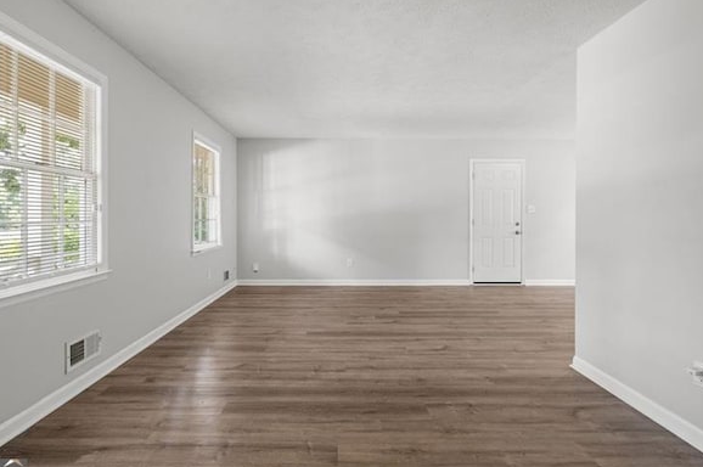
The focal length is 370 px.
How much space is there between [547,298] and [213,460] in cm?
502

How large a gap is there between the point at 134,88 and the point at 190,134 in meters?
1.21

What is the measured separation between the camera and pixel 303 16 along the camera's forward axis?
7.65ft

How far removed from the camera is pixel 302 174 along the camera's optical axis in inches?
246

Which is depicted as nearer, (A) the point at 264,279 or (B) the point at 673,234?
(B) the point at 673,234

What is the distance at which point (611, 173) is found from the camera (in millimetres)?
2483

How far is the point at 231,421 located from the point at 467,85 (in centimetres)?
356

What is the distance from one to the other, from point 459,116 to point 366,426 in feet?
13.3

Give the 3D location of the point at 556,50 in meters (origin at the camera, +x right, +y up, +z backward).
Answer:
(1.62, 1.45, -2.91)

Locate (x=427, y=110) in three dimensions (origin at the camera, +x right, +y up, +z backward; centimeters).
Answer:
(94, 154, -455)

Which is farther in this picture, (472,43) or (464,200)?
(464,200)

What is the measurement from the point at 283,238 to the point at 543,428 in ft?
16.0

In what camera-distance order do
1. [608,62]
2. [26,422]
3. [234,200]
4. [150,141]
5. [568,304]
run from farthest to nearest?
1. [234,200]
2. [568,304]
3. [150,141]
4. [608,62]
5. [26,422]

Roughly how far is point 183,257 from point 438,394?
3.03 meters

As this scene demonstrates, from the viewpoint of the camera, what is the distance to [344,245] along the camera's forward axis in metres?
6.33

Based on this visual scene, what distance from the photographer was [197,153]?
477 centimetres

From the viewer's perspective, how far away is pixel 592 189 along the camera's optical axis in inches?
105

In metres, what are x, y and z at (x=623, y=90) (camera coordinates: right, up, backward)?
(1.73, 0.91, -2.36)

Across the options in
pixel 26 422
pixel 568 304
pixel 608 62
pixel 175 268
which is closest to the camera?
pixel 26 422

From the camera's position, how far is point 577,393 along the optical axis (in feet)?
8.16

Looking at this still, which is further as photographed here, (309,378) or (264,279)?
(264,279)

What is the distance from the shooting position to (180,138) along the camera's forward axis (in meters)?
3.93

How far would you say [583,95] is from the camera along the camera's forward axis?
2.74m
